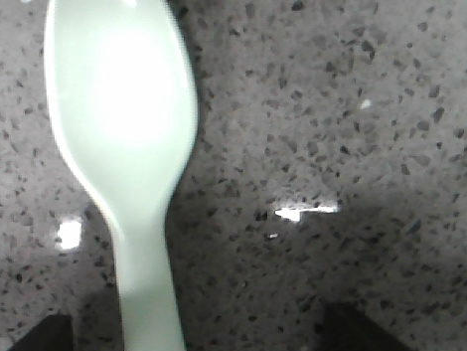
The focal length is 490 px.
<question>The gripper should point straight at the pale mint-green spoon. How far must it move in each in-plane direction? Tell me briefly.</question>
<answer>1.6 cm to the left and 6.0 cm up, roughly.</answer>
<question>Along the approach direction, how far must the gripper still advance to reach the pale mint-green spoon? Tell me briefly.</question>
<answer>Around 0.8 cm to go.</answer>
